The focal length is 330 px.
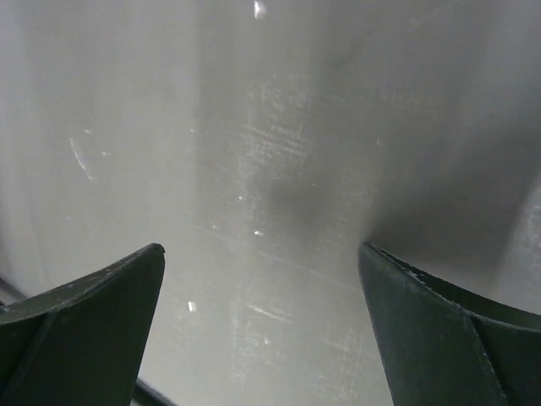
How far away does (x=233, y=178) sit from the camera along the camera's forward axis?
0.176 metres

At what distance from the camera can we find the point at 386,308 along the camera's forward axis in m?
0.119

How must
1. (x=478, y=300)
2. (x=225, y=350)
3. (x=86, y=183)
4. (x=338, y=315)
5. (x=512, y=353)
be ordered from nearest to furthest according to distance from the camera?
(x=512, y=353), (x=478, y=300), (x=338, y=315), (x=225, y=350), (x=86, y=183)

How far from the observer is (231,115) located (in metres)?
0.165

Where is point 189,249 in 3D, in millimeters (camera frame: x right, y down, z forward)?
(-52, 28, 213)

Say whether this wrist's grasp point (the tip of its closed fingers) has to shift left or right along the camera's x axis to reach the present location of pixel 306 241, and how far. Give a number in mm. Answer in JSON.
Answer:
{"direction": "right", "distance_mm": 22}

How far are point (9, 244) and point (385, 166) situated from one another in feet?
1.408

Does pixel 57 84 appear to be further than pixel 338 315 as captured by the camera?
Yes

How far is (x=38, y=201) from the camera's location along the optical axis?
12.07 inches

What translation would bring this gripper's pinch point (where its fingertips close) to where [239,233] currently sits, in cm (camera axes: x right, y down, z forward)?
(-1.4, -0.4, 3.7)

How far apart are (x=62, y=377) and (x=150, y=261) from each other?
0.193 ft

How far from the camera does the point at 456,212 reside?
125 millimetres

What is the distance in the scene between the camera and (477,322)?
0.228 feet

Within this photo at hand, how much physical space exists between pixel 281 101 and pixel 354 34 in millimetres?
40

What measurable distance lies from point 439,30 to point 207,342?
223 millimetres

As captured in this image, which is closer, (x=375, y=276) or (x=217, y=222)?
(x=375, y=276)

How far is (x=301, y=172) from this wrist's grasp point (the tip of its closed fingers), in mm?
40

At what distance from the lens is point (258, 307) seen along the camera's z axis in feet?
0.642

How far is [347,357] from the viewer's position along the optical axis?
0.567ft

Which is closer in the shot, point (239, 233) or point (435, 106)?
point (435, 106)

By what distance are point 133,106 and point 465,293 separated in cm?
19.5

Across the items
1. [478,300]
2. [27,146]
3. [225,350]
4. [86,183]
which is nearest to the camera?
[478,300]

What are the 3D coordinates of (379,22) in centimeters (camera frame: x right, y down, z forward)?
(4.0, -6.7, 11.9)

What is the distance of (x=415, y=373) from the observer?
9.6cm

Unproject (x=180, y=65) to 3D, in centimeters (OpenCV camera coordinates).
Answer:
(-4.7, -7.3, 17.2)

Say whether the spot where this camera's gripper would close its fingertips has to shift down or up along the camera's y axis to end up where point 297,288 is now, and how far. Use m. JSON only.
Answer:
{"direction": "down", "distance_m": 0.023}

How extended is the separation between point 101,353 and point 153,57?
0.499 ft
